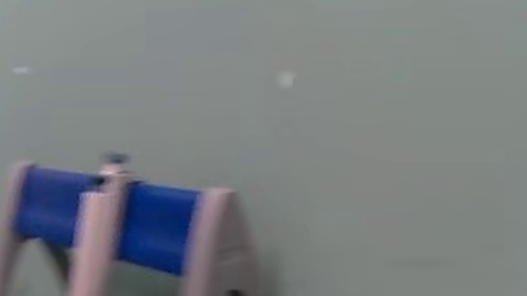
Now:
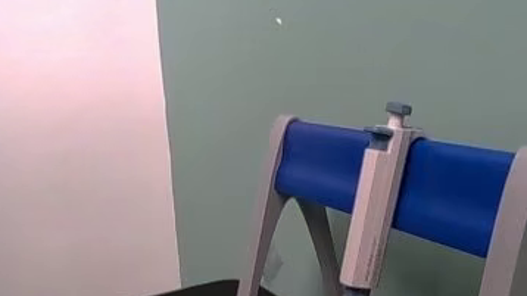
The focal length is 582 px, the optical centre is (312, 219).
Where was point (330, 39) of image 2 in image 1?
[71, 89]
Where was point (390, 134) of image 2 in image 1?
[109, 179]
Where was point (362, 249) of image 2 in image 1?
[88, 280]
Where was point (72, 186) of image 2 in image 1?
out of view
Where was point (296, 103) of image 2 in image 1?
[42, 148]
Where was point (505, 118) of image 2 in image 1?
[215, 163]
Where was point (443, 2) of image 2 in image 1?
[163, 65]
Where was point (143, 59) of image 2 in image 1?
out of view
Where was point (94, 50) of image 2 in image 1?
out of view
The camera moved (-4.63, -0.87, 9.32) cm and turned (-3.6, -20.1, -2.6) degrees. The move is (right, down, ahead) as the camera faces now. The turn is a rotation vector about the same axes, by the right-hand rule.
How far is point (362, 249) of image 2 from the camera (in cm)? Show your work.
In image 1: (88, 280)
Lens distortion: small
Without the rotation = (88, 280) rotated by (3.6, 20.1, 2.6) degrees = (301, 235)
Disparity in x = 301 - 362 = -61 px
Pixels from centre = 301 - 312 = -11 px
Depth = (focal length * move right - pixels from centre * move ahead) / disparity = (582 * (-4.63) - (-11) * 9.32) / (-61) = (-2694.66 - (-102.52)) / (-61) = -2592.14 / (-61) = 42.5 cm
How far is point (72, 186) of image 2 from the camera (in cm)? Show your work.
In image 1: out of view, so can't triangulate
Estimated depth ~ 101.9 cm
